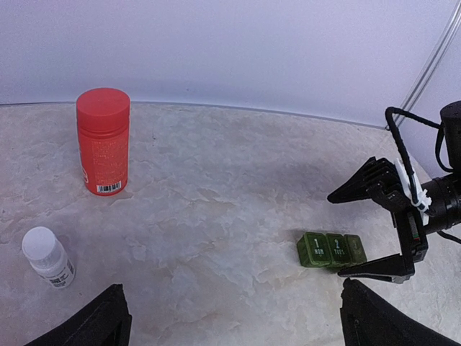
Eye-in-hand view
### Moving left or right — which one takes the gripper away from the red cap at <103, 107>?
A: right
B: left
A

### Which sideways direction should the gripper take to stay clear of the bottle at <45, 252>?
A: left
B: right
B

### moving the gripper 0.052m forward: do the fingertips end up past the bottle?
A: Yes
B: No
A

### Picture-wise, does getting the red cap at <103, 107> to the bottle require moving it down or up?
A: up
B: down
B

